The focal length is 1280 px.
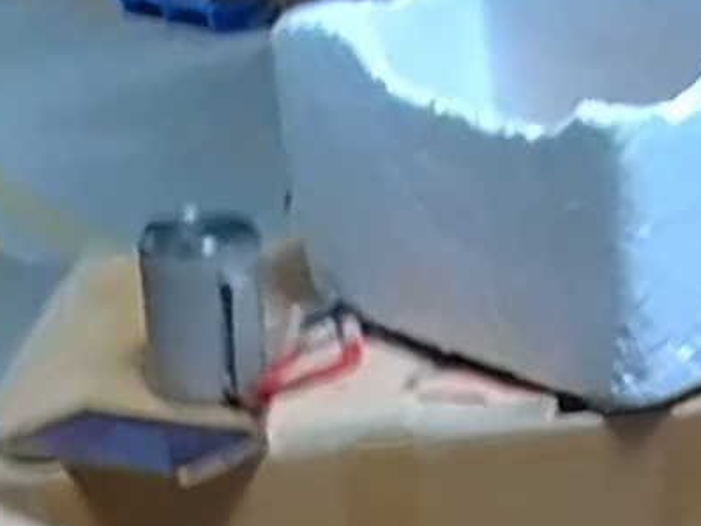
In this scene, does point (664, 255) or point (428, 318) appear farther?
point (428, 318)

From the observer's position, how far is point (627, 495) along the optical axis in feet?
2.582

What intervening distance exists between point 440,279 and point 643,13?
277 millimetres

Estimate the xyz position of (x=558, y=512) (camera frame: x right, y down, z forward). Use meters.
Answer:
(0.131, 0.157, 0.794)

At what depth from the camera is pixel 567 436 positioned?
2.538 ft

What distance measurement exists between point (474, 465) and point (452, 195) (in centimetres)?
16.9

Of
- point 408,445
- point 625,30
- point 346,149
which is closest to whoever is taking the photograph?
point 408,445

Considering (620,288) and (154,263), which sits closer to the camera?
(620,288)

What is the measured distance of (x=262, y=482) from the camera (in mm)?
811

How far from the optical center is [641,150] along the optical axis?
70.5 cm

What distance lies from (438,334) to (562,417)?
0.129 meters

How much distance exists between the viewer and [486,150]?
776mm

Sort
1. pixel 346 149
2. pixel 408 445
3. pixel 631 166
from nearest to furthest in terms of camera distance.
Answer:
pixel 631 166
pixel 408 445
pixel 346 149

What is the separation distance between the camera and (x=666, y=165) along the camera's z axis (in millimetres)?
717

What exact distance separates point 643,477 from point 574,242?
6.38 inches

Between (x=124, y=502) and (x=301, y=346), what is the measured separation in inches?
6.98

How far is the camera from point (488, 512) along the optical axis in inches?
31.44

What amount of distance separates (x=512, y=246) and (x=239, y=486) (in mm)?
229

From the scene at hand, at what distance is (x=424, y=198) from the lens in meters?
0.825

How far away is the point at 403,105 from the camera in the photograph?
834 millimetres

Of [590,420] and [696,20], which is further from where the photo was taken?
[696,20]

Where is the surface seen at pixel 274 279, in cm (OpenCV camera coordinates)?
(-6.3, 1.4, 108.5)

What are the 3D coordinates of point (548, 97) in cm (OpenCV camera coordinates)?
(16.6, -13.9, 106.8)
